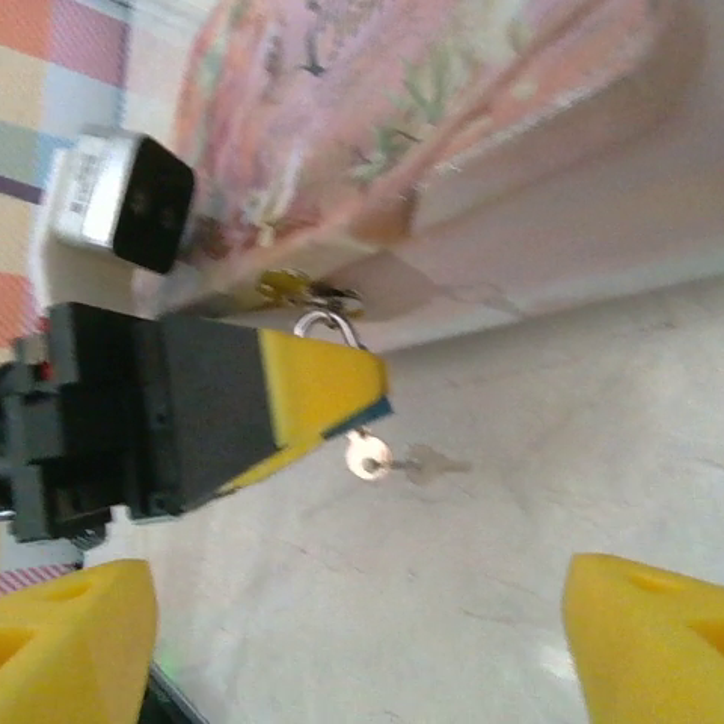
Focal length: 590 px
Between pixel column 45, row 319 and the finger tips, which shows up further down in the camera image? the finger tips
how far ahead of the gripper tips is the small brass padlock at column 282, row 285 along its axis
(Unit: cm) about 11 centimeters
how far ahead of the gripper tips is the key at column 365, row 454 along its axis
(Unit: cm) about 9 centimeters
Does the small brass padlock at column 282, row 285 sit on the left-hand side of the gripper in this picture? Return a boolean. true
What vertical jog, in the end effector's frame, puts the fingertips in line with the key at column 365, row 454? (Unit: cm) down 4 centimeters
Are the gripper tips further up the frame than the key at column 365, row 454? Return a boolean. false
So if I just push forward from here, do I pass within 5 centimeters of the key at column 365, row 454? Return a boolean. true
